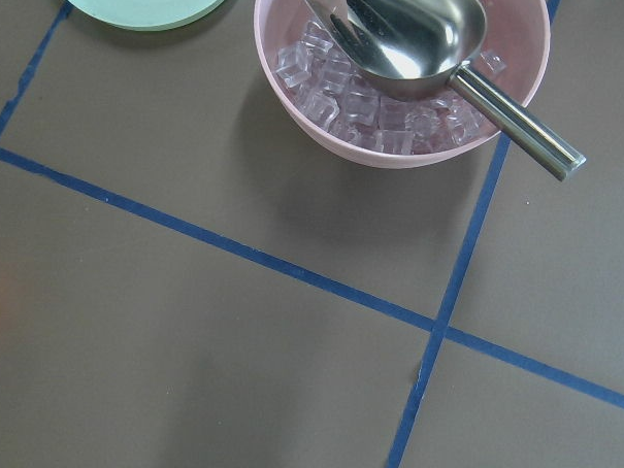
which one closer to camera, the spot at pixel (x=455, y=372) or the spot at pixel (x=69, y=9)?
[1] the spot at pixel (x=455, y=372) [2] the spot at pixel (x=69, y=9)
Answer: [1]
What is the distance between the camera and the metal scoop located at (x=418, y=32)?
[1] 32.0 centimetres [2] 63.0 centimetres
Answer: [1]
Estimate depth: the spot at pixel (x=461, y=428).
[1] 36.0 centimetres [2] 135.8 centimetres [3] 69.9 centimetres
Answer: [1]
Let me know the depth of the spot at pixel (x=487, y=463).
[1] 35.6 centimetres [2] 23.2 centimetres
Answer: [1]
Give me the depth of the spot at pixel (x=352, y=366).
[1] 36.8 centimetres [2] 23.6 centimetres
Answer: [1]
